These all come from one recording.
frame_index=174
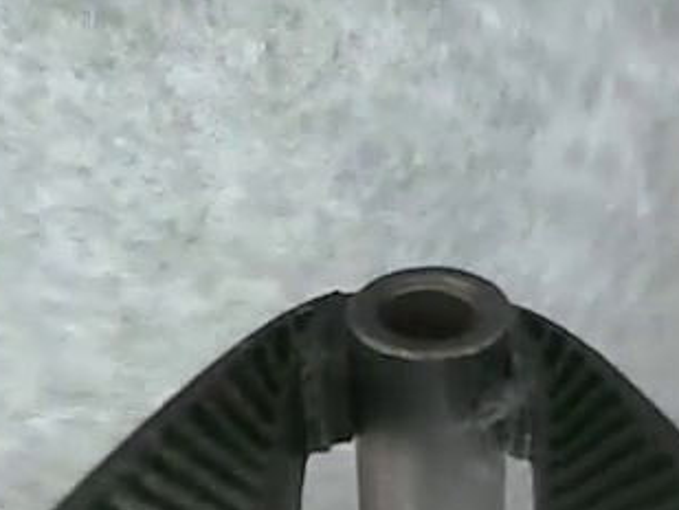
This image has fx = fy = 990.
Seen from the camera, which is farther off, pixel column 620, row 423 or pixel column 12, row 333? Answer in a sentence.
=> Of pixel column 620, row 423 and pixel column 12, row 333, the one sitting further away is pixel column 12, row 333.
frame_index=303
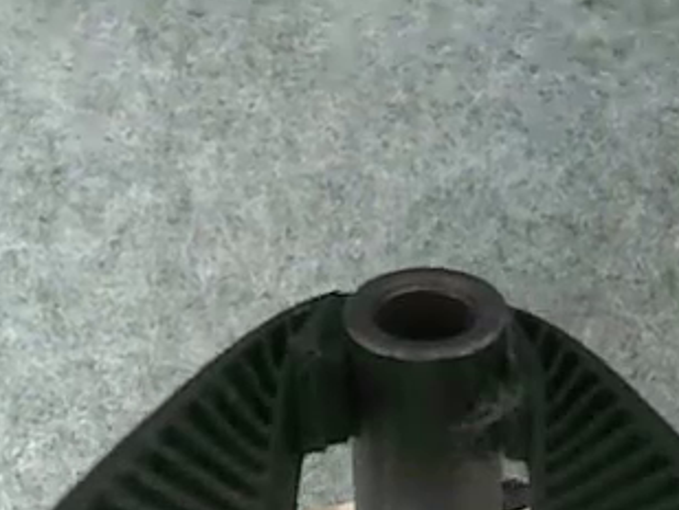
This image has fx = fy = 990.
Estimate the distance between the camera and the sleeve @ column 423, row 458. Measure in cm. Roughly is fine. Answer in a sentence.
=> In camera coordinates, the sleeve @ column 423, row 458 has a depth of 12cm.
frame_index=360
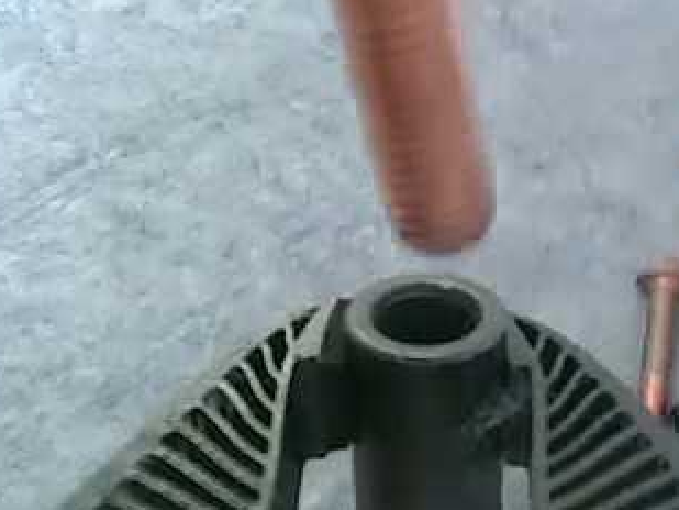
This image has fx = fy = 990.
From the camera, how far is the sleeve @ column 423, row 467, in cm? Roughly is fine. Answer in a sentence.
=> The sleeve @ column 423, row 467 lies at roughly 12cm from the camera.
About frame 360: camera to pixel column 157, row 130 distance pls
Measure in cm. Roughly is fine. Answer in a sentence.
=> The depth of pixel column 157, row 130 is 39cm.
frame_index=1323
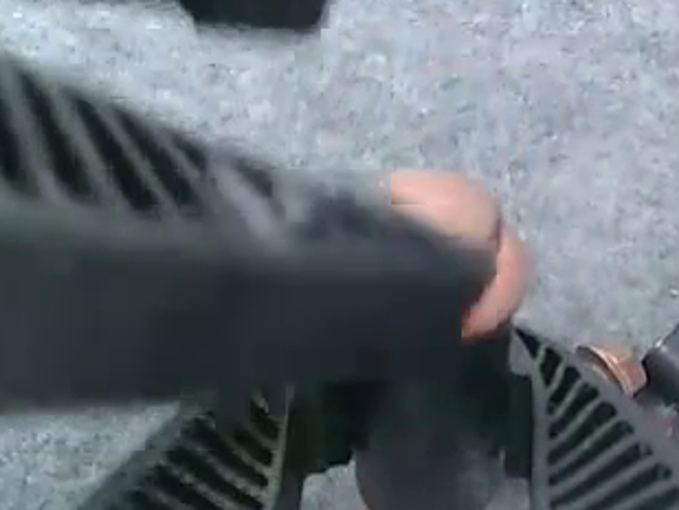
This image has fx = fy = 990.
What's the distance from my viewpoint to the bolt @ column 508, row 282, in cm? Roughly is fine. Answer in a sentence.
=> Relative to the camera, the bolt @ column 508, row 282 sits at a depth of 10cm.
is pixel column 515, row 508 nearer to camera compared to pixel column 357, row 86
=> yes
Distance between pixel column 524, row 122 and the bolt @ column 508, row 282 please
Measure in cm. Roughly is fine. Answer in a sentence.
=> The 3D distance between pixel column 524, row 122 and the bolt @ column 508, row 282 comes to 21cm.
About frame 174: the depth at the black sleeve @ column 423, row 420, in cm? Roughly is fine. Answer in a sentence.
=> In camera coordinates, the black sleeve @ column 423, row 420 has a depth of 12cm.
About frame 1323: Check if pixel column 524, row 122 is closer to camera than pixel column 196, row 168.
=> no
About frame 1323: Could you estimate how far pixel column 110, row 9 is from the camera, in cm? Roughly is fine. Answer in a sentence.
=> By my estimate, pixel column 110, row 9 is 32cm from the camera.
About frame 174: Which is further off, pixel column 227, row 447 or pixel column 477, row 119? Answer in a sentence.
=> Of pixel column 227, row 447 and pixel column 477, row 119, the one with the larger depth is pixel column 477, row 119.
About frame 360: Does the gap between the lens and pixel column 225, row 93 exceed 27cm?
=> yes
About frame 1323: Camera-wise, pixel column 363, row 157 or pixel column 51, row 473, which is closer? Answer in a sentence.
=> The nearer to the camera, of pixel column 363, row 157 and pixel column 51, row 473, is pixel column 51, row 473.
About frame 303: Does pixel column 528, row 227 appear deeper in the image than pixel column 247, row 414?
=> yes
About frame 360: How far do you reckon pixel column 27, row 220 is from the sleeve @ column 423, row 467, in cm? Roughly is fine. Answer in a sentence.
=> distance from pixel column 27, row 220 to the sleeve @ column 423, row 467 is roughly 27cm
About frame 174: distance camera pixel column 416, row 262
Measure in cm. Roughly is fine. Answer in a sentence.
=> The distance between the lens and pixel column 416, row 262 is 22cm.
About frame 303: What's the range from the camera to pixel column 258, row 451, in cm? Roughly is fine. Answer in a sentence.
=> Measured from the camera, pixel column 258, row 451 is 11cm away.
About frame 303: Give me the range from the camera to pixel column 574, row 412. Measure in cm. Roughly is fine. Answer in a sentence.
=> The z-distance from the camera to pixel column 574, row 412 is 11cm.
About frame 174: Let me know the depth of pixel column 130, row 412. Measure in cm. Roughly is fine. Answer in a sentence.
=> The camera is separated from pixel column 130, row 412 by 26cm.
